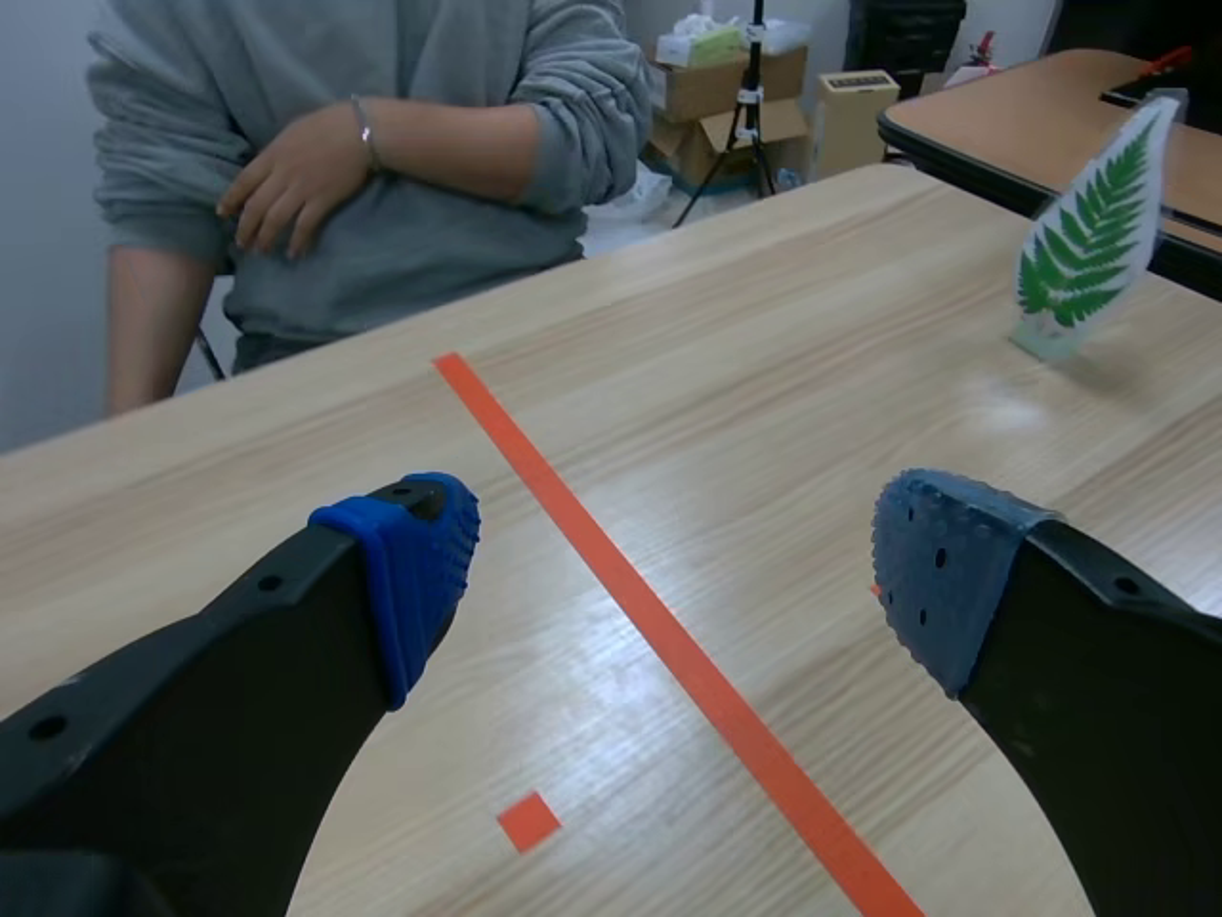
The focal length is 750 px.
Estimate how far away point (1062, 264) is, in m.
0.51
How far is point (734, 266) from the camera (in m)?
0.64
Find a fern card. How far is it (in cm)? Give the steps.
Pixel: (1093, 234)
Edge pixels: (1064, 192), (1147, 266)
Apparent size = √((1147 - 1064)² + (266 - 192)²) = 111 px
Physical size ≈ 7.4 cm
Depth = focal length · physical size / apparent size = 750 · 7.4 / 111 = 50.0 cm
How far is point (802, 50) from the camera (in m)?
2.37
